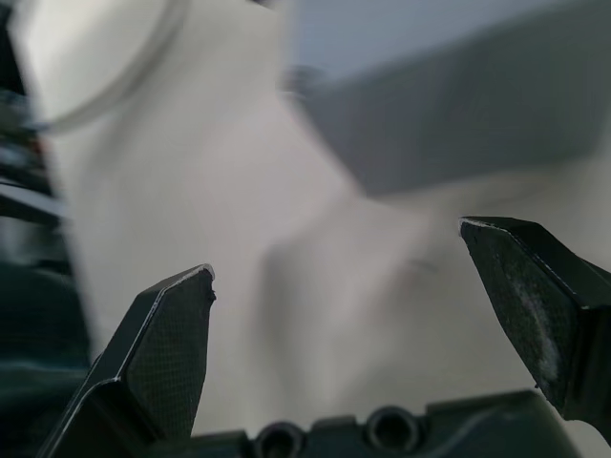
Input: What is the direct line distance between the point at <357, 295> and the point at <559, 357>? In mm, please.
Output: 58mm
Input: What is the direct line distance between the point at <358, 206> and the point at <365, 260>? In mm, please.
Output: 19mm
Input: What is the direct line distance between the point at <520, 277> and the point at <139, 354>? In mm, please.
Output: 75mm
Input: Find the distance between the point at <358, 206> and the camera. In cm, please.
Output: 12.6cm
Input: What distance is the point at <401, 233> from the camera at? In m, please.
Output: 0.117m
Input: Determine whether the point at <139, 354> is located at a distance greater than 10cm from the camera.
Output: no
